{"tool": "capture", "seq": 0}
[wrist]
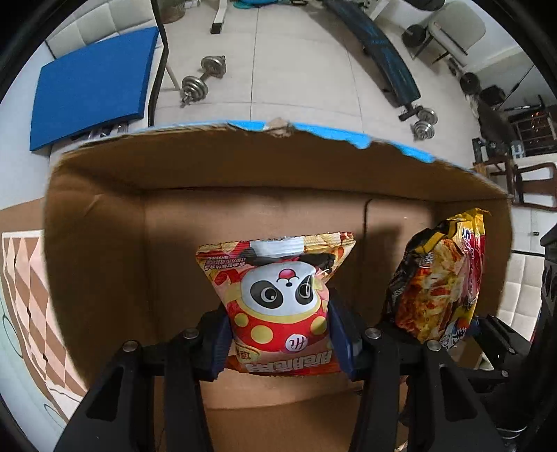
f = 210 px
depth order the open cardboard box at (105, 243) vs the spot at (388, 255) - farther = spot at (388, 255)
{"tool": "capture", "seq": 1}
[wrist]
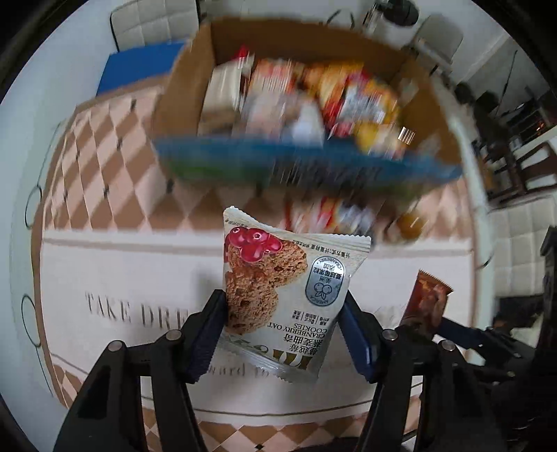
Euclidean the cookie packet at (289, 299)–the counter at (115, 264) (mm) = 259
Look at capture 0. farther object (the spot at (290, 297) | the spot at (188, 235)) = spot at (188, 235)
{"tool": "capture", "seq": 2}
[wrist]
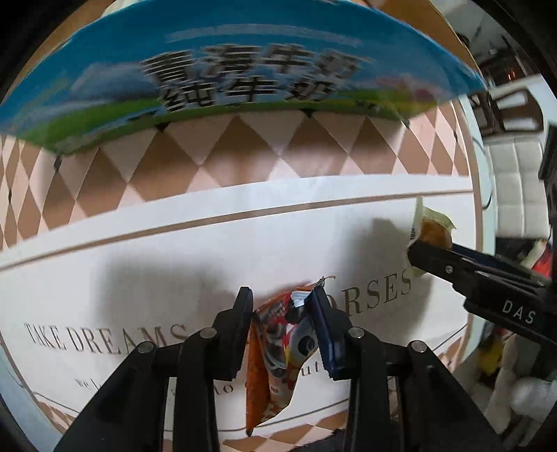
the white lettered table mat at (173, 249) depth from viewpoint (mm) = 141
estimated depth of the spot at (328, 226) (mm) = 178
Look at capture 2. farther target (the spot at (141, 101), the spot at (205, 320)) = spot at (205, 320)
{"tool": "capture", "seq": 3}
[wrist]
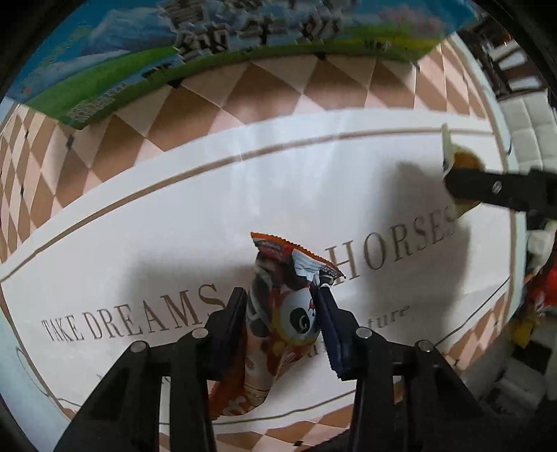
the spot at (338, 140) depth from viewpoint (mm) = 154
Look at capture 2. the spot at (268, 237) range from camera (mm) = 163
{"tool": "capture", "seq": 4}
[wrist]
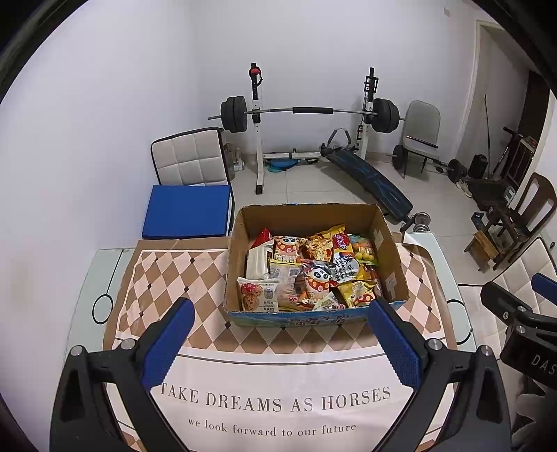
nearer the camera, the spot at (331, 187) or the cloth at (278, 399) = cloth at (278, 399)
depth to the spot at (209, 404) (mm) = 289
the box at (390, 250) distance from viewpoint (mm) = 408
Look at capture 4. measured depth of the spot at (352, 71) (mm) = 1385
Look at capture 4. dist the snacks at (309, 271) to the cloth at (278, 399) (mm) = 259
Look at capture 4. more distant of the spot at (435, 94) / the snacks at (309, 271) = spot at (435, 94)
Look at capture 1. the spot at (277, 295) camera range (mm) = 101
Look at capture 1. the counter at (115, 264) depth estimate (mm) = 221
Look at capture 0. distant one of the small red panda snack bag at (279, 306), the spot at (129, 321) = spot at (129, 321)
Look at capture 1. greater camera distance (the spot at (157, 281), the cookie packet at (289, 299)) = spot at (157, 281)
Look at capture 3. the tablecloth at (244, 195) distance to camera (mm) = 147
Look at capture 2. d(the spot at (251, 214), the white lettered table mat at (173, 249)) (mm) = 64
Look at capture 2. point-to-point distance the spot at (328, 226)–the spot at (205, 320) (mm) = 126
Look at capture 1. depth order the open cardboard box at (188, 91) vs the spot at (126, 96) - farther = spot at (126, 96)
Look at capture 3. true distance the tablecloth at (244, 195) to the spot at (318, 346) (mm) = 139
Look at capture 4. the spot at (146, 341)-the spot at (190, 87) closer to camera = spot at (146, 341)
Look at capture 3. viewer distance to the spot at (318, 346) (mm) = 165
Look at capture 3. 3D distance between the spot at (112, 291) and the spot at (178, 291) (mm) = 68
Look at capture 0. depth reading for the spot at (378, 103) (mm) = 958
